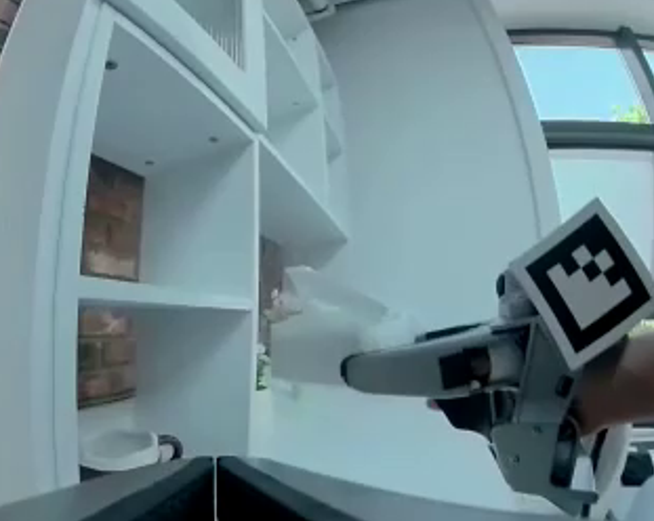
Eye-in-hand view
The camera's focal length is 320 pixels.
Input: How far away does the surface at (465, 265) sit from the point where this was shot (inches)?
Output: 42.9 inches
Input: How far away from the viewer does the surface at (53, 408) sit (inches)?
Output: 5.2 inches
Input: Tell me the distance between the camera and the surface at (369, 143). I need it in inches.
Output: 48.5 inches
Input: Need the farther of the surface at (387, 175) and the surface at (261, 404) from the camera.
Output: the surface at (387, 175)
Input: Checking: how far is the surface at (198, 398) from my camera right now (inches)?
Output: 15.7 inches
